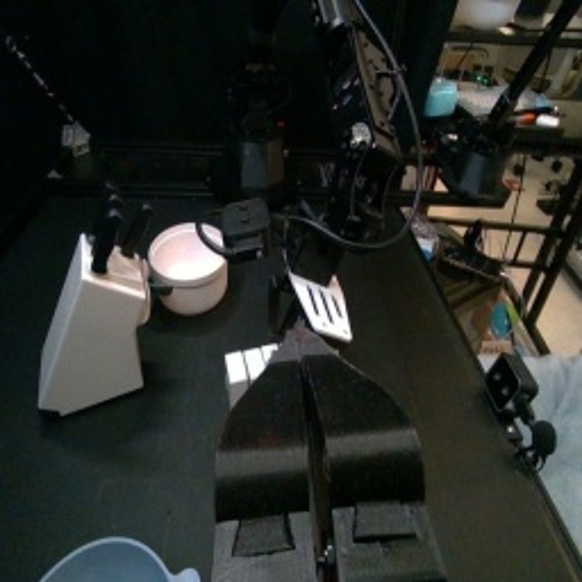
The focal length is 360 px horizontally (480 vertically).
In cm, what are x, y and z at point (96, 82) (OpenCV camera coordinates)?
(-47.8, -38.8, 86.1)

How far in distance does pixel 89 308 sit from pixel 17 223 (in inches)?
16.43

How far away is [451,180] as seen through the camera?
86.1 centimetres

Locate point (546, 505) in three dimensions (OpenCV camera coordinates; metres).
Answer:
(0.278, 0.173, 0.386)

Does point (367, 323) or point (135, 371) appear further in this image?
point (367, 323)

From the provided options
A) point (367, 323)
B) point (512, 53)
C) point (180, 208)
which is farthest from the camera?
point (512, 53)

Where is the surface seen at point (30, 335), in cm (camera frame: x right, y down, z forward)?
(-35.9, 4.2, 48.5)

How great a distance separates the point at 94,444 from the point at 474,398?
47.0 centimetres

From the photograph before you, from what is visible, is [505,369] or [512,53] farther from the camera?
[512,53]

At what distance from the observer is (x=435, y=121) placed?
3.490 ft

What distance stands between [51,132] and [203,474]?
748 millimetres

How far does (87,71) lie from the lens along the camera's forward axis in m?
0.849

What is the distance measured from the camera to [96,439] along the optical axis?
15.60 inches

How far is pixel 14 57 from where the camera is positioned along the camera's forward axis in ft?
2.240

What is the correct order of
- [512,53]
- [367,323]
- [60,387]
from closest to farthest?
[60,387] → [367,323] → [512,53]

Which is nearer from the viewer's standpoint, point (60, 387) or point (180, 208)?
point (60, 387)

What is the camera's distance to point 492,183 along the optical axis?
81.5cm

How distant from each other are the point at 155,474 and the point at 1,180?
0.553 m

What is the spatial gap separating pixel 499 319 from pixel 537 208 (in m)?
1.737

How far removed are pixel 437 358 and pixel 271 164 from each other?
43.8 centimetres

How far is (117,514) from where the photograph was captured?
1.146ft

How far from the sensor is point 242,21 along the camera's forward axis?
81.7 centimetres

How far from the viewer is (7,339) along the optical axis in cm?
47.7
